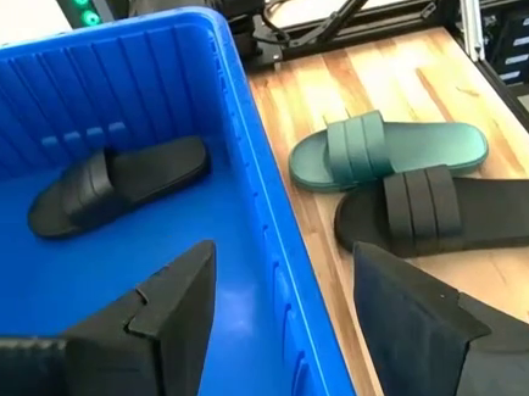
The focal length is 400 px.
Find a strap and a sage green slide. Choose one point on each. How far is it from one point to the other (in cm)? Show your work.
Strap: pixel (94, 205), depth ≈ 49.7 cm
Sage green slide: pixel (367, 148), depth ≈ 49.0 cm
Gap in the image plane ≈ 35.0 cm
Depth gap = 49.7 − 49.0 = 0.7 cm
Total distance = √(gap in the image plane² + depth gap²) = √(35.0² + 0.7²) = 35.0 cm
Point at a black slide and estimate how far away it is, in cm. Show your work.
Position in the image: (424, 213)
Edges: (449, 172), (456, 250)
Size in the image = √((456 − 449)² + (250 − 172)²) = 78 px
Actual size ≈ 9.0 cm
Depth = focal length × actual size ÷ size in the image = 400 × 9.0 ÷ 78 = 46.2 cm
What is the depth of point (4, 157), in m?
0.565
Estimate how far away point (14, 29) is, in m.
2.702
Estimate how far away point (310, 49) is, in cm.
70.2
